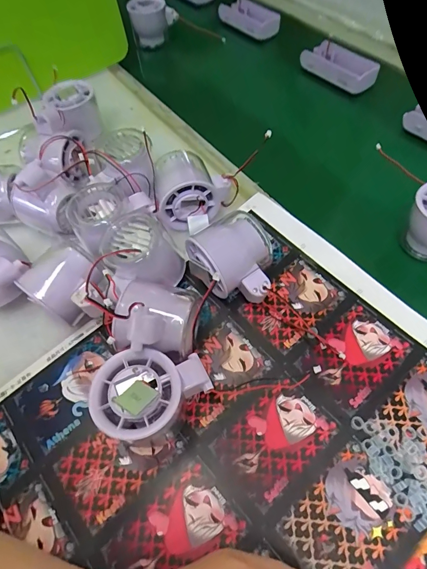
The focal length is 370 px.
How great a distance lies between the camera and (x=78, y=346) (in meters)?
0.318

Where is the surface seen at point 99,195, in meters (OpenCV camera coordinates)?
(-0.108, -0.085, 0.354)

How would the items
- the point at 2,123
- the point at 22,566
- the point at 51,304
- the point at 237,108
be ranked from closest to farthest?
1. the point at 22,566
2. the point at 51,304
3. the point at 2,123
4. the point at 237,108

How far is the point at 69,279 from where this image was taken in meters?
0.295

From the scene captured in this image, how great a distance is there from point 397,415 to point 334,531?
9.3 centimetres

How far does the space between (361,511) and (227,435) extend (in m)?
0.101

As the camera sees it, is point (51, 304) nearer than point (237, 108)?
Yes

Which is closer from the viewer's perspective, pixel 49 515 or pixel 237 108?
pixel 49 515

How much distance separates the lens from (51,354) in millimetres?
316

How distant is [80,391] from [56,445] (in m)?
0.042

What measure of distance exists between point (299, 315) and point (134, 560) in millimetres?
212

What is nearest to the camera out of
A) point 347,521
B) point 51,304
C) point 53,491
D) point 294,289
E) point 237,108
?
point 347,521

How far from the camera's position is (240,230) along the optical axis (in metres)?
0.310

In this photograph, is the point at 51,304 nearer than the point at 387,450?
No

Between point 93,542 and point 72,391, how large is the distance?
0.107 meters

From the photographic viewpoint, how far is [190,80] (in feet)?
2.544

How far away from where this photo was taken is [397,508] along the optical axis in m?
0.236

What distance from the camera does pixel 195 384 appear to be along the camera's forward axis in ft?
0.847

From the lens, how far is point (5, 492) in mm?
264

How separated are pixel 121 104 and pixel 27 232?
0.260m

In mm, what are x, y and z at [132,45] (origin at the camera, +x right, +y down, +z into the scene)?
(-141, -421, 655)

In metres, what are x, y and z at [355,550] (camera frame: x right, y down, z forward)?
(0.090, 0.168, 0.228)

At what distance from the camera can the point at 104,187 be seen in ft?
1.170
